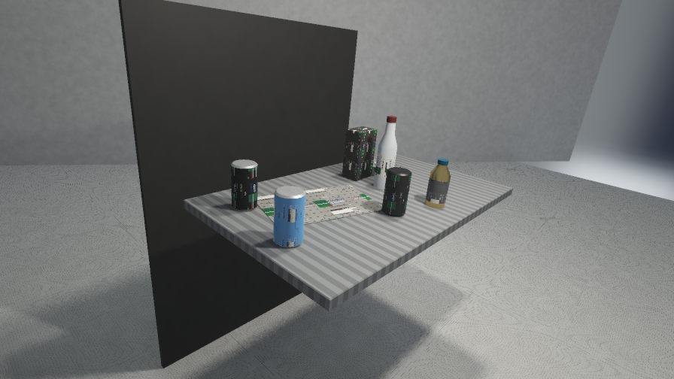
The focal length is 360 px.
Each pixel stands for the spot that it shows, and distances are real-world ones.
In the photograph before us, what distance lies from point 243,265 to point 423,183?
2.751 ft

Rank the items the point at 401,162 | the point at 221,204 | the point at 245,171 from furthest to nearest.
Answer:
the point at 401,162, the point at 221,204, the point at 245,171

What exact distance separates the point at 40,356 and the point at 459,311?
1.858 metres

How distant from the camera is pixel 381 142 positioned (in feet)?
3.746

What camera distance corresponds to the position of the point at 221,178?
1.344 m

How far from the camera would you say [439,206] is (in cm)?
106.2

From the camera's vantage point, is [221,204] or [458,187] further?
[458,187]

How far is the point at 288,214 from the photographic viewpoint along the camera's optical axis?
2.464ft

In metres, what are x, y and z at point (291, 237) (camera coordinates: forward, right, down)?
(0.772, -0.097, 0.102)

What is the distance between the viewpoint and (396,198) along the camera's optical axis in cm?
95.8

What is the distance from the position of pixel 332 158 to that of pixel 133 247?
1.381 m

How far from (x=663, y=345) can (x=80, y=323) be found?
2743mm

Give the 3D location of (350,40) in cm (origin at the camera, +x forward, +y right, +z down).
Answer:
(161.9, 6.2, -66.5)

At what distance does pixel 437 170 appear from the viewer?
103.7 centimetres

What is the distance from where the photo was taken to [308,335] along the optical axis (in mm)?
1640

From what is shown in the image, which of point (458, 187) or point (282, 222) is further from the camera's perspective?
point (458, 187)

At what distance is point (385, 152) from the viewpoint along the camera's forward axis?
113.3 centimetres

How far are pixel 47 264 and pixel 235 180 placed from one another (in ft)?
5.731

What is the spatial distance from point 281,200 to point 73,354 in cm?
132.8

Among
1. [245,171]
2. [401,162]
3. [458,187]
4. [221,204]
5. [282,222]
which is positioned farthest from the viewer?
[401,162]

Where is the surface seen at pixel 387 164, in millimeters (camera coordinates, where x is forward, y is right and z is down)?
(1145, 161, -80)

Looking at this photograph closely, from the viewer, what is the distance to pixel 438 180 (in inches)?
40.75

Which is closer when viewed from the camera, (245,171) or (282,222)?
(282,222)
